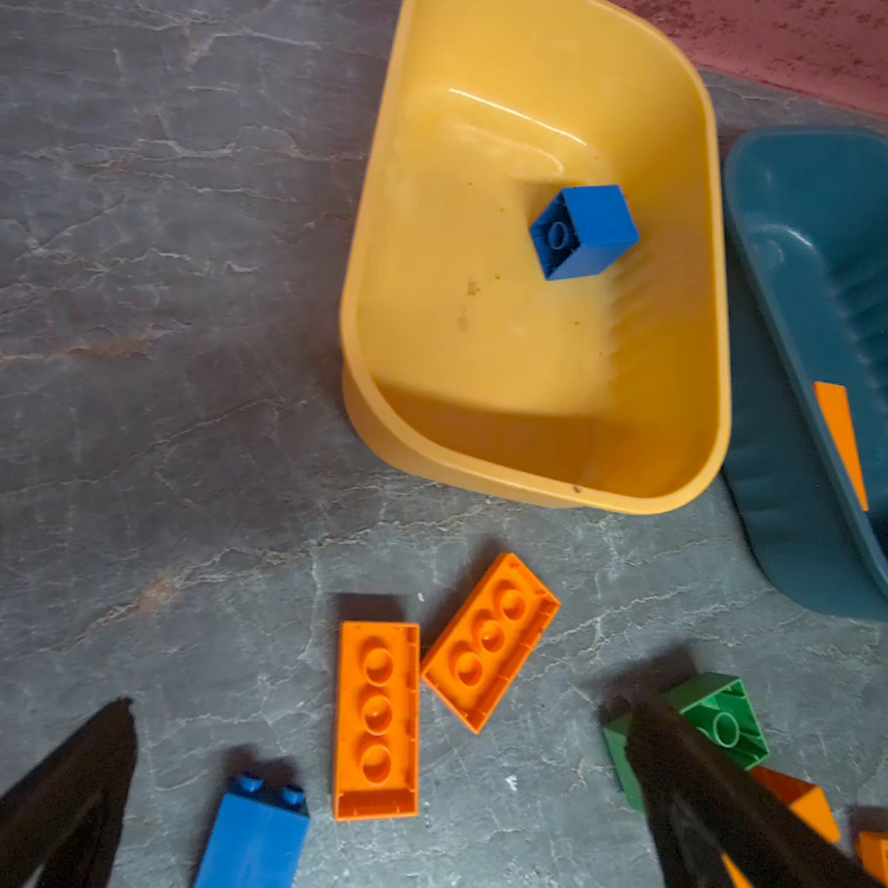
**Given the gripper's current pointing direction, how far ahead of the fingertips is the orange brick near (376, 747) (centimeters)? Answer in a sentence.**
Looking down the gripper's axis, the fingertips are behind the orange brick near (376, 747) by 6 cm.

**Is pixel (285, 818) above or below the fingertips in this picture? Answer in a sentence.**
In the picture, pixel (285, 818) is below the fingertips.

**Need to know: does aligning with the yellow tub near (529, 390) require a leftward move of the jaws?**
nope

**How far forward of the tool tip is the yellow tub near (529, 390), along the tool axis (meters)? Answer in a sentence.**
Looking down the gripper's axis, the fingertips are behind the yellow tub near (529, 390) by 0.18 m.

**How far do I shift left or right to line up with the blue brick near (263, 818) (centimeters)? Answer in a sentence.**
The left/right displacement of the blue brick near (263, 818) relative to the tool tip is 4 cm left.

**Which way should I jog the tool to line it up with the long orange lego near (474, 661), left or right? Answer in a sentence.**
To center on the long orange lego near (474, 661), the arm must translate right.

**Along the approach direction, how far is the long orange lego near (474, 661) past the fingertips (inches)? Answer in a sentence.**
The approach-axis offset between the TCP and the long orange lego near (474, 661) is 3 in.

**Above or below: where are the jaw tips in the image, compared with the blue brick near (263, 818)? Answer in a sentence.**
The jaw tips appear above the blue brick near (263, 818) in the image.

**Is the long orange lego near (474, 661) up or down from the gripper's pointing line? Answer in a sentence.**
In the end effector's frame, the vertical direction toward the long orange lego near (474, 661) is down.

